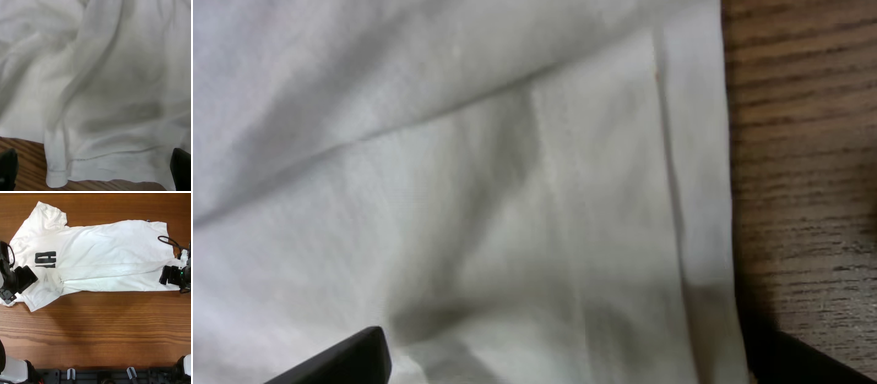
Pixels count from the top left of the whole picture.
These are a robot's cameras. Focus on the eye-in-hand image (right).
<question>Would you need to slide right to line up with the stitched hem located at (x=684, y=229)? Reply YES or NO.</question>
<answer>YES</answer>
